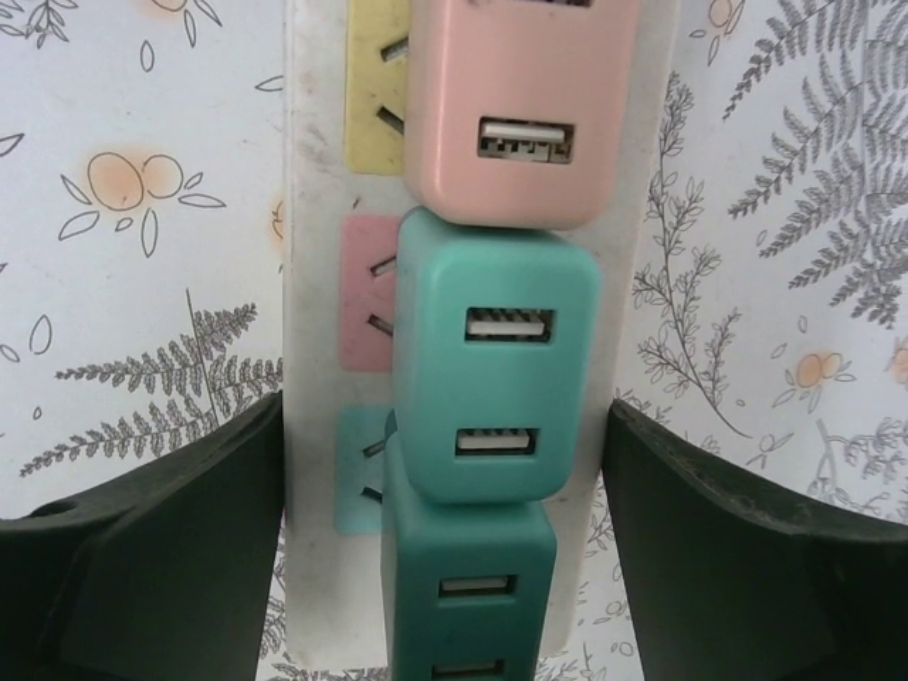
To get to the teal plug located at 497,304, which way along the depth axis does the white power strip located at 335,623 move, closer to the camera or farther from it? closer
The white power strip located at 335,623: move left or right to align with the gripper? right
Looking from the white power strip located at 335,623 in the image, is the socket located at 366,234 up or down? up
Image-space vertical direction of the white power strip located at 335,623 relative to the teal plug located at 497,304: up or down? down
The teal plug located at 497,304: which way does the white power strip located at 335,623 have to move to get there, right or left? right
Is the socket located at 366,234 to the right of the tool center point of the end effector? nope
